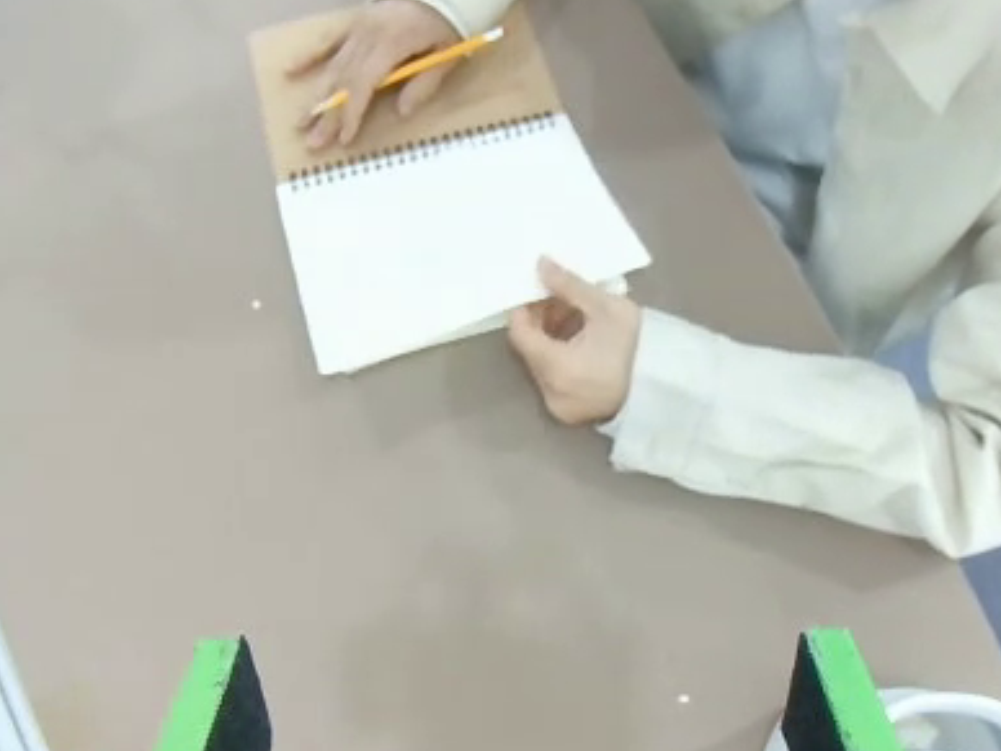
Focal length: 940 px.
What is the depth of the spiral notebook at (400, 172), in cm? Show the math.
Actual size ≈ 21.0 cm
Opposite edges: (278, 209), (567, 122)
Apparent size = √((567 − 278)² + (209 − 122)²) = 302 px
Depth = focal length × actual size / apparent size = 940 × 21.0 / 302 = 65.4 cm
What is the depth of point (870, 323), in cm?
70.8
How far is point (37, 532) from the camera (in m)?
0.528
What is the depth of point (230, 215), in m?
0.592
